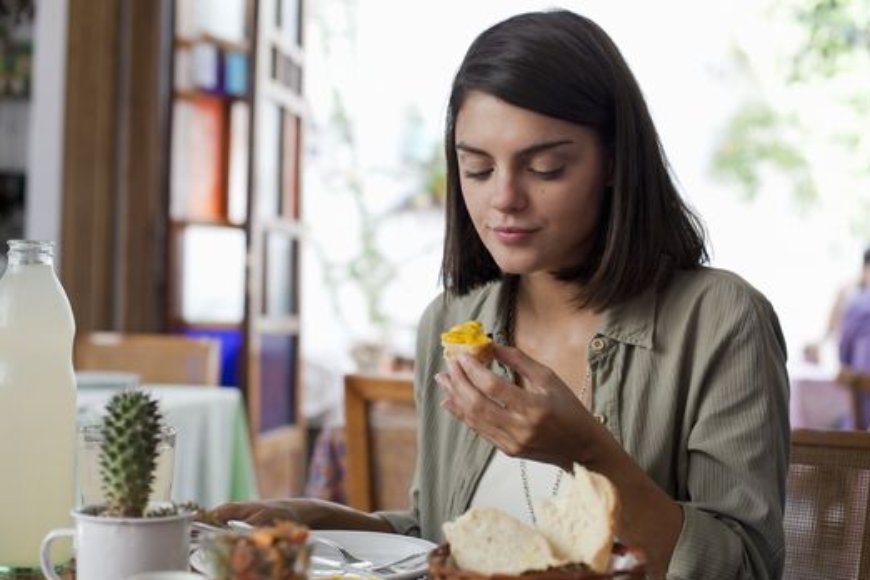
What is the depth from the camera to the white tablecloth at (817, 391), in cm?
532.4
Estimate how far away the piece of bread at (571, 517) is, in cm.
91.5
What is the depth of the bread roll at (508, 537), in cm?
90.4
